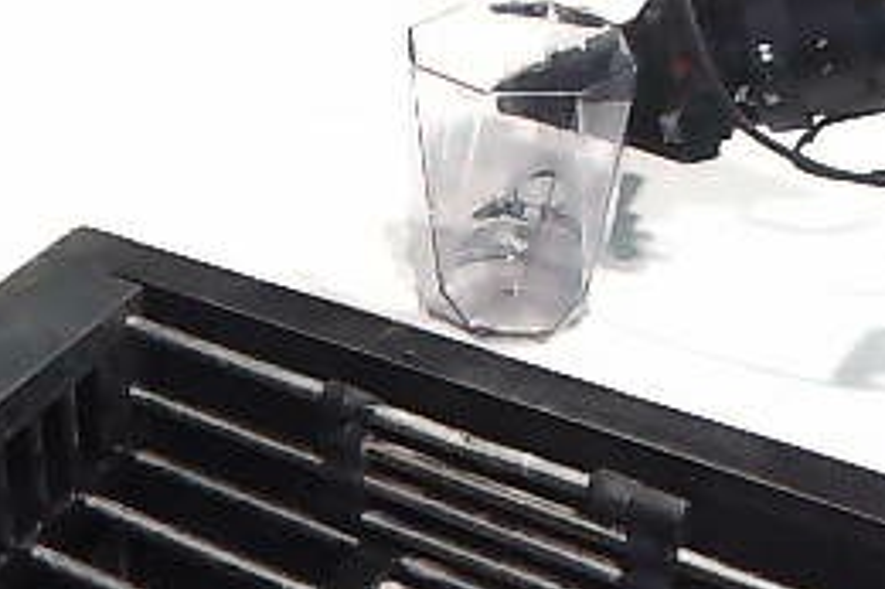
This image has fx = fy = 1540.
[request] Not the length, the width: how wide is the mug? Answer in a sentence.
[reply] A grasp on the mug requires a jaw opening of about 6.8 centimetres.
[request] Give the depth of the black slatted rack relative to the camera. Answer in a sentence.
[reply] The depth of the black slatted rack is 54.9 centimetres.
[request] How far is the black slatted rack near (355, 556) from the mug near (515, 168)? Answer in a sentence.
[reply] The vector from the black slatted rack to the mug has a length of 14.9 centimetres.
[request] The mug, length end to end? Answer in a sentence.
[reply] The physical length of the mug comes to roughly 11.9 centimetres.
